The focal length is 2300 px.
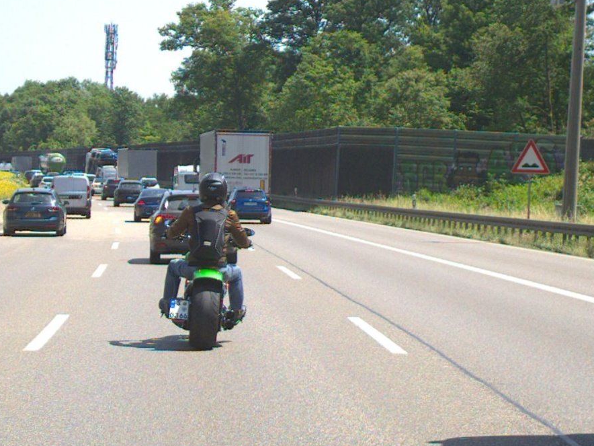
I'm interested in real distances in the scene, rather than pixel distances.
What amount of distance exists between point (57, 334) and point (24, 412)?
7890 millimetres

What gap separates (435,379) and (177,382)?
2.12m

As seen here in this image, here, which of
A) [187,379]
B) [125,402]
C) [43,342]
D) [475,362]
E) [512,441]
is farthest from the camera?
[43,342]

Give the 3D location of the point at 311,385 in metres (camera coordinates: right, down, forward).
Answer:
(0.11, 1.25, 17.79)

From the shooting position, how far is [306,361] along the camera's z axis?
20.0 metres

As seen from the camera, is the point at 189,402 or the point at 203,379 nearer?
the point at 189,402

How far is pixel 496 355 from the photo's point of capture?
2142cm

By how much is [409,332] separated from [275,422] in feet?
31.9

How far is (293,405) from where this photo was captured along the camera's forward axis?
1616cm

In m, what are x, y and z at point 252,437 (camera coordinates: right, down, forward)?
(-0.27, 1.31, 14.17)

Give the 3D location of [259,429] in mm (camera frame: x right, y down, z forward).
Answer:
(-240, 1306, 14679)

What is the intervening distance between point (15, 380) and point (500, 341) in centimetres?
708

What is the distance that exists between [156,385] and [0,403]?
183 centimetres

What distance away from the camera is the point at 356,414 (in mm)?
15751

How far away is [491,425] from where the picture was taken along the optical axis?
1504cm

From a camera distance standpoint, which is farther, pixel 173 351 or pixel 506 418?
pixel 173 351

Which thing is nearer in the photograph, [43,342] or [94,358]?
[94,358]

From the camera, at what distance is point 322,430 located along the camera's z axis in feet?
47.8

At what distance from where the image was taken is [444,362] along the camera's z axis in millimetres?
20199

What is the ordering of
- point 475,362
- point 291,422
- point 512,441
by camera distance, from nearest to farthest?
point 512,441 → point 291,422 → point 475,362

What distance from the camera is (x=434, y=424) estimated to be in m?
15.1

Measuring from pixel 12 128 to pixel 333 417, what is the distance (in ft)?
175

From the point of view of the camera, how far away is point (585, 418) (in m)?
15.6
